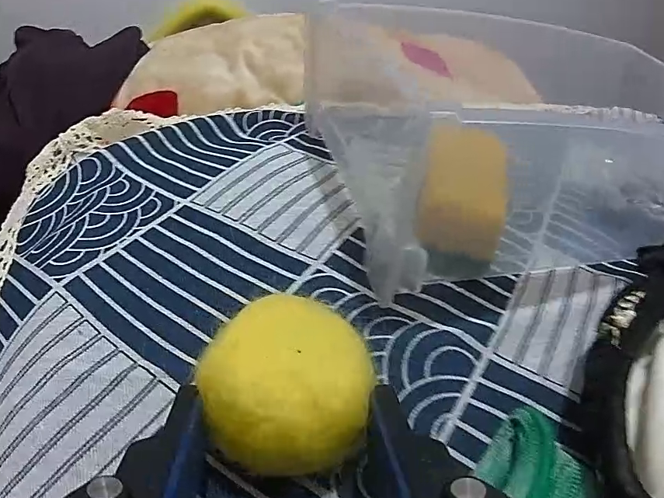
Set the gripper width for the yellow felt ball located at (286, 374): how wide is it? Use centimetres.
4.3 cm
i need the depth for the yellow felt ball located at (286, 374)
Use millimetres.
108 mm
